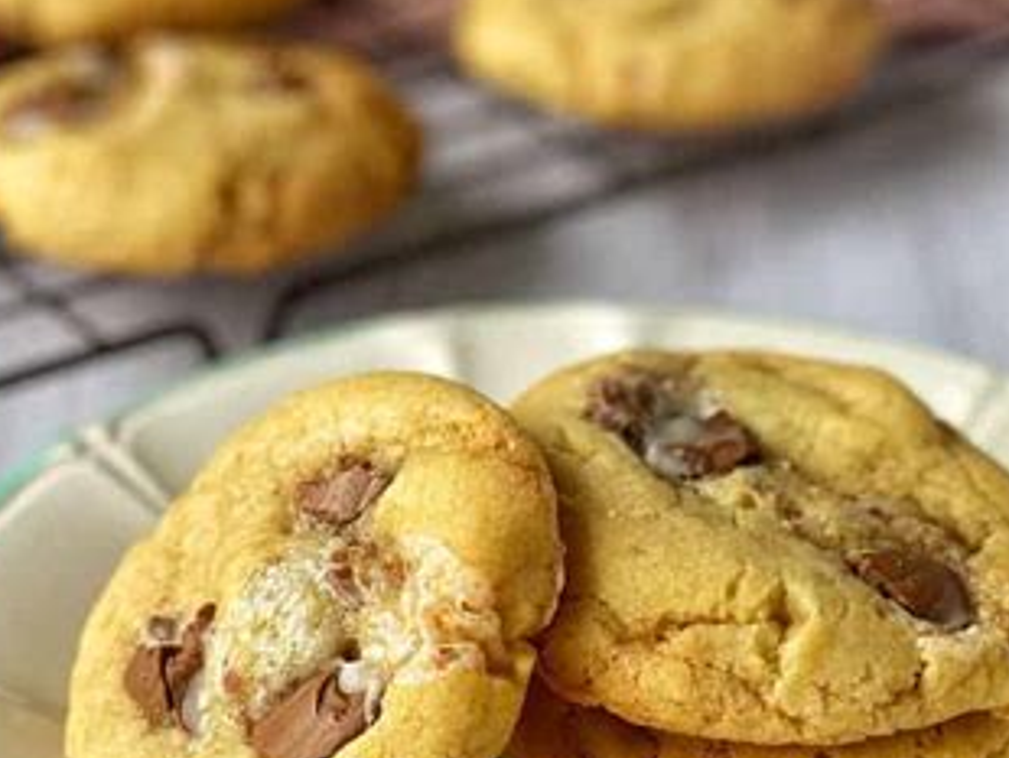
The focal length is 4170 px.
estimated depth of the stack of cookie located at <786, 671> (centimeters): 55.8
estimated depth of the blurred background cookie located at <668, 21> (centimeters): 81.5
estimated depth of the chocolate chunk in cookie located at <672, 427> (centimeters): 60.0
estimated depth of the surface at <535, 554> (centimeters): 55.8
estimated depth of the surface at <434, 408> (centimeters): 58.0
